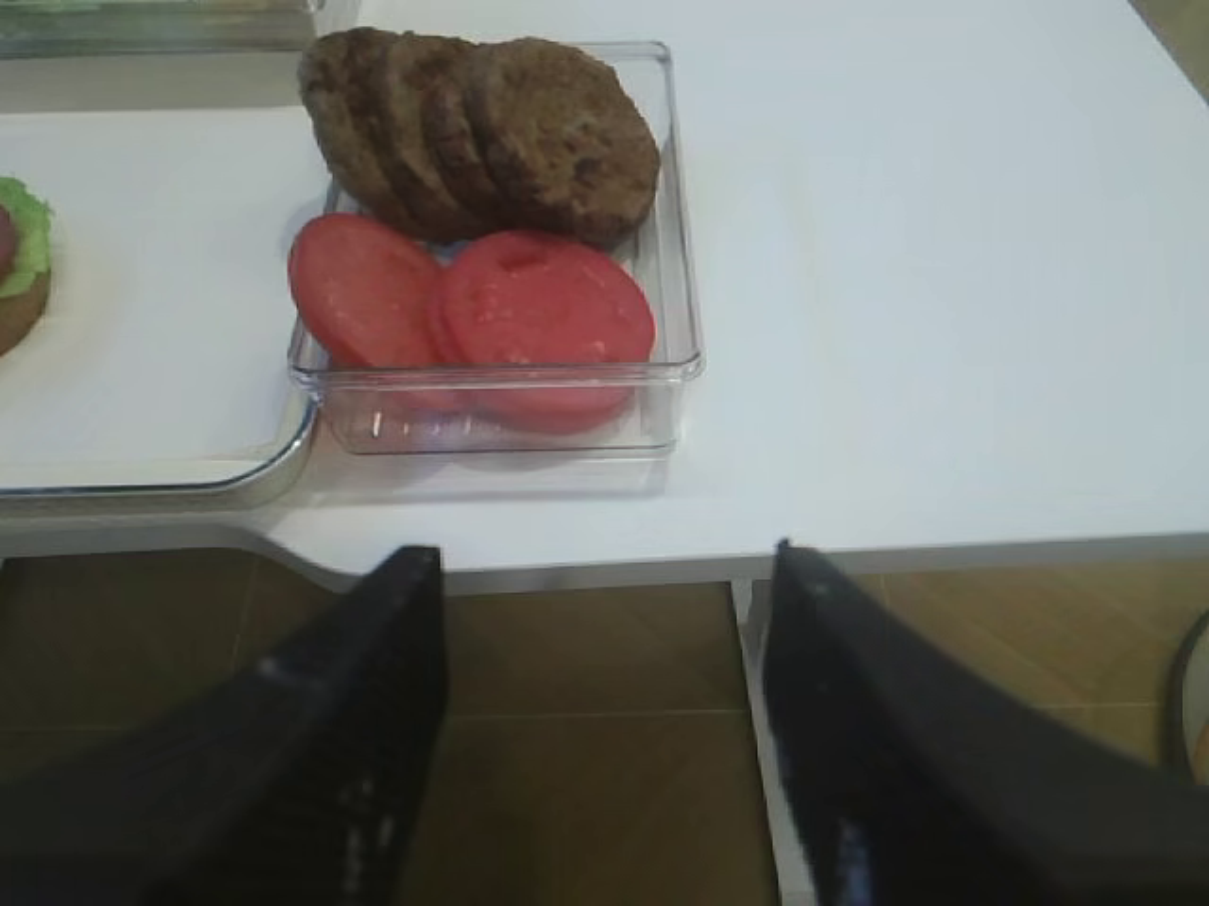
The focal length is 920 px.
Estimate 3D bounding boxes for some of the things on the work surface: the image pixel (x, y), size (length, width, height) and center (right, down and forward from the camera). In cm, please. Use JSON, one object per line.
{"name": "clear plastic container", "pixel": [442, 410], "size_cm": [19.6, 13.1, 5.0], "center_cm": [-3.1, -8.6, 36.3]}

